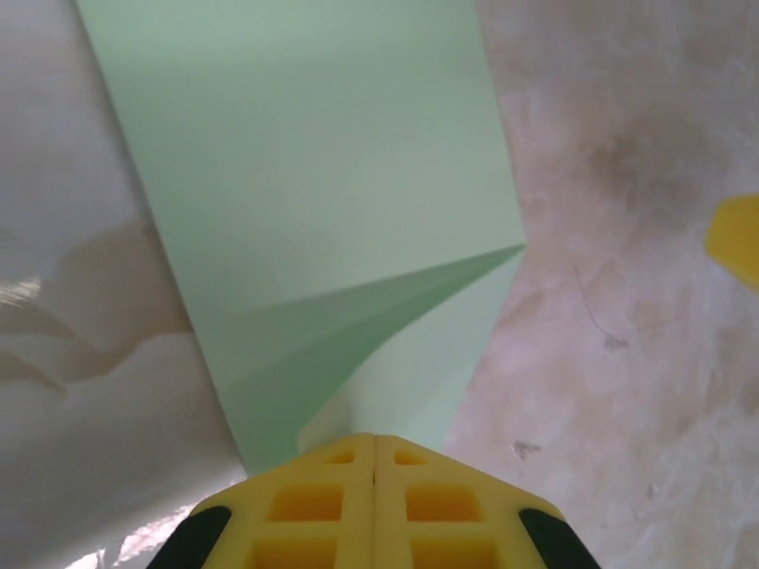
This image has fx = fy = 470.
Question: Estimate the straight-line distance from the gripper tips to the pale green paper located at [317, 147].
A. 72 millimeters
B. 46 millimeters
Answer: A.

